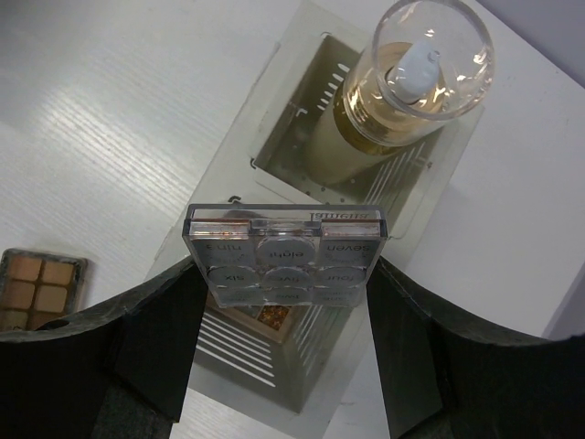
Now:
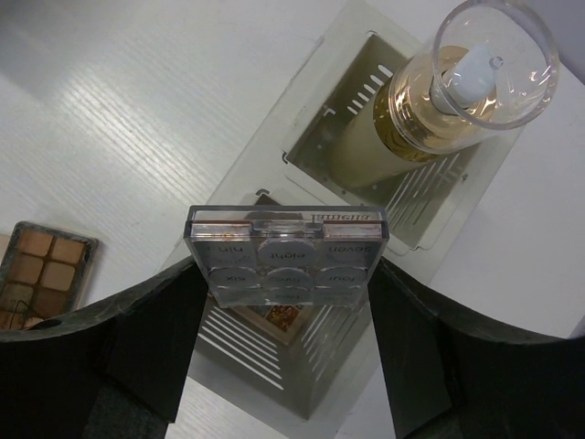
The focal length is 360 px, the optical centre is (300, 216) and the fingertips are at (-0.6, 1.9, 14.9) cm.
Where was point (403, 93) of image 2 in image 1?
[356, 92]
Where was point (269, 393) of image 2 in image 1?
[261, 392]
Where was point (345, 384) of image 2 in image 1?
[333, 375]
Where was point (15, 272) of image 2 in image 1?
[8, 299]
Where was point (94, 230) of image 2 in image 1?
[82, 250]
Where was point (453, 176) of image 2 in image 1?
[423, 162]
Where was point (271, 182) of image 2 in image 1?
[241, 188]
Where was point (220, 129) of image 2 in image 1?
[197, 139]
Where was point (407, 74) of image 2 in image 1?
[356, 74]
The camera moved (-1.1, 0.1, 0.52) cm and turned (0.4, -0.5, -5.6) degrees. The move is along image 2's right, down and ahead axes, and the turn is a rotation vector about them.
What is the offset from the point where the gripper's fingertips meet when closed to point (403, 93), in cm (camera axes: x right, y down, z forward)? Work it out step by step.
Match in image 1: (356, 92)
Lens distortion: small
Without the rotation = (356, 92) rotated by (-0.4, 0.5, 5.6) degrees = (371, 101)
Shift in x = 371 - 403 = -32 px
Pixels from centre = 371 - 300 = 71 px
Depth = (focal length · move right - pixels from centre · move ahead) / shift = (360 · (-1.1) - 71 · 0.52) / (-32) = (-396 - 36.92) / (-32) = -432.92 / (-32) = 13.5 cm
Right of the camera = (x - centre x) · depth / focal length = (403 - 300) · 13.5 / 360 = 3.9 cm
Down from the camera = (y - centre y) · depth / focal length = (93 - 216) · 13.5 / 360 = -4.6 cm
Offset = (right, down, depth) - fingertips = (3.9, -4.6, 13.5) - (-0.6, 1.9, 14.9) = (4.5, -6.5, -1.4) cm
Is that point where the fingertips would close? no
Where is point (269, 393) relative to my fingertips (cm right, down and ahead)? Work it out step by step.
Match in image 1: (261, 392)
Lens distortion: small
Without the rotation = (261, 392) rotated by (-0.4, 0.5, 5.6) degrees = (247, 390)
Shift in x = 247 - 269 = -22 px
Pixels from centre = 247 - 300 = -53 px
Depth = (focal length · move right - pixels from centre · move ahead) / shift = (360 · (-1.1) - (-53) · 0.52) / (-22) = (-396 - (-27.56)) / (-22) = -368.44 / (-22) = 16.7 cm
Right of the camera = (x - centre x) · depth / focal length = (269 - 300) · 16.7 / 360 = -1.4 cm
Down from the camera = (y - centre y) · depth / focal length = (393 - 216) · 16.7 / 360 = 8.2 cm
Offset = (right, down, depth) - fingertips = (-1.4, 8.2, 16.7) - (-0.6, 1.9, 14.9) = (-0.8, 6.3, 1.8) cm
Is that point where the fingertips would close? no
